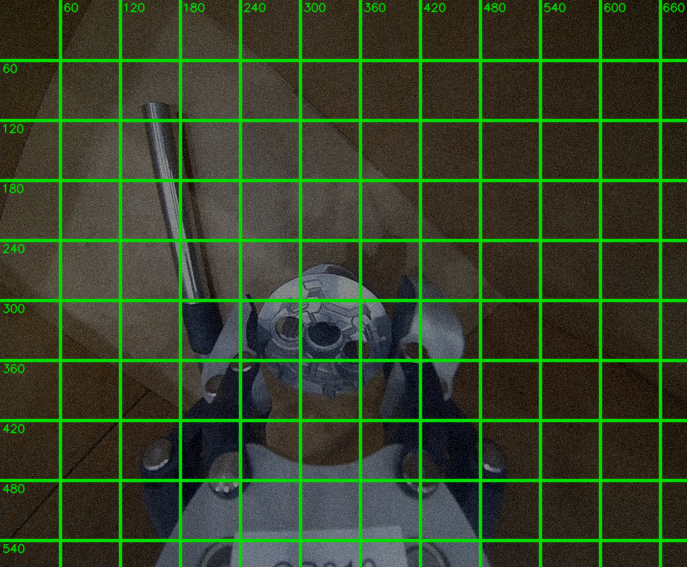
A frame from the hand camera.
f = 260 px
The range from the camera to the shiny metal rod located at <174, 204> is 0.134 m.
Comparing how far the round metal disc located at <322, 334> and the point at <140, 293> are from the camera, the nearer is the round metal disc located at <322, 334>.
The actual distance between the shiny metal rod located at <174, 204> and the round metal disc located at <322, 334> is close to 0.103 m.
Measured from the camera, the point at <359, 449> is 0.184 m away.
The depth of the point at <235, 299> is 0.165 m.
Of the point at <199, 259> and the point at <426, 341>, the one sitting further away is the point at <199, 259>.
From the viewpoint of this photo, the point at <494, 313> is 0.161 m away.
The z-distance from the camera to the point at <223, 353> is 0.092 m.
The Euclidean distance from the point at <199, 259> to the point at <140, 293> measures 0.055 m.
